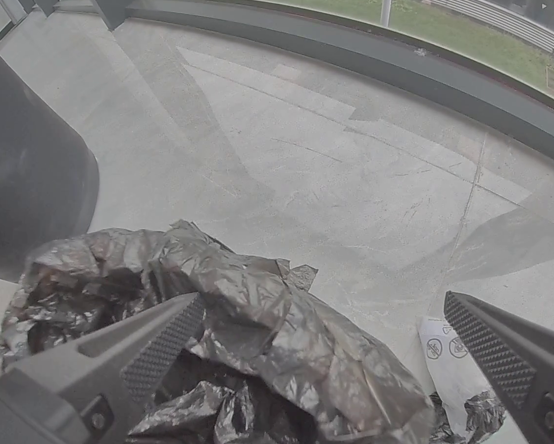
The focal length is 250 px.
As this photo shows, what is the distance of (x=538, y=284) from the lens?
9.35 inches

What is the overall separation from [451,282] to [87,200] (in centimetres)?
56.8

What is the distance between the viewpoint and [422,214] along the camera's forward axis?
0.303 m

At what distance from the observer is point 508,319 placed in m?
0.059

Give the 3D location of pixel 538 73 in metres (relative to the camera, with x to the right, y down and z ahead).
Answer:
(0.418, -0.219, 0.231)

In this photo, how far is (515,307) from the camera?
0.795 ft

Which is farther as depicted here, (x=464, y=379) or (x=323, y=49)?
(x=323, y=49)

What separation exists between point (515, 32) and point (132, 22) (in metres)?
1.053

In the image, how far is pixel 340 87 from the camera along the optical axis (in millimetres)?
389

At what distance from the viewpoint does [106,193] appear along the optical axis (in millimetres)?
427

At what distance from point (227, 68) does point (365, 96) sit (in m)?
0.287

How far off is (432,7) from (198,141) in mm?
451

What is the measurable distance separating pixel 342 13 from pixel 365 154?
0.298 metres

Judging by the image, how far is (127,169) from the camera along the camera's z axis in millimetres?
432

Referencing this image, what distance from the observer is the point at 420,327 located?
26.9 centimetres

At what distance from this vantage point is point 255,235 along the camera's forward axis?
0.345 m

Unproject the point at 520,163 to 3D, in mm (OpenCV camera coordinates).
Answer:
(376, -74, 281)

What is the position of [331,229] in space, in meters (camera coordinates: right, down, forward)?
(0.069, 0.011, 0.325)

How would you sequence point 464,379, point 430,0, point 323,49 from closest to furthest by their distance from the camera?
point 464,379
point 430,0
point 323,49

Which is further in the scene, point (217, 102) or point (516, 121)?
point (217, 102)

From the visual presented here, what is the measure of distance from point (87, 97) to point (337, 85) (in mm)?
646

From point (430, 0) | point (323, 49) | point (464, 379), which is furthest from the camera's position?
point (323, 49)

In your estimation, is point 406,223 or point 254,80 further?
point 254,80
